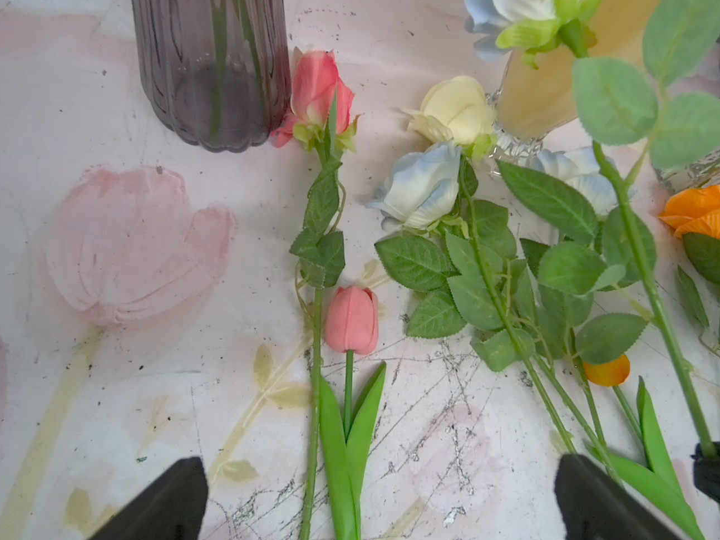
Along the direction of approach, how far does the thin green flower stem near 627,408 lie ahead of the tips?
Around 17.3 cm forward.
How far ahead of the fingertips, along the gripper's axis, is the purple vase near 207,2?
About 16.6 cm.
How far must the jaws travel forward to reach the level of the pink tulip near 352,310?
Roughly 14.5 cm.
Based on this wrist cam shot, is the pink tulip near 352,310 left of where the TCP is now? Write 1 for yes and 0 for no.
1
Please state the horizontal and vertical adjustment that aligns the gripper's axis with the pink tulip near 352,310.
The in-plane displacement from the gripper axis to the pink tulip near 352,310 amounts to 1.9 cm left and 4.8 cm down.
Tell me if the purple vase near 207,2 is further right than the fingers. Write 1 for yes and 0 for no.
0
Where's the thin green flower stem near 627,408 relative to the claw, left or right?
It's right for the thin green flower stem near 627,408.
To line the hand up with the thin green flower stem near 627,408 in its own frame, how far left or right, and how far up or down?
The alignment correction needed for the thin green flower stem near 627,408 in the gripper's own frame is 21.2 cm right and 15.9 cm down.
